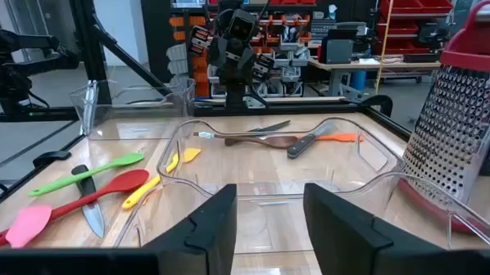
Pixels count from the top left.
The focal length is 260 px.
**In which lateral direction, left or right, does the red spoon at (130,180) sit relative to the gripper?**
Left for the red spoon at (130,180).

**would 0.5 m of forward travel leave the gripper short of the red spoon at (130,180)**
no

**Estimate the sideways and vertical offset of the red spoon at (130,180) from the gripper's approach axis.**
Move the gripper 0.193 m to the left and 0.140 m down.

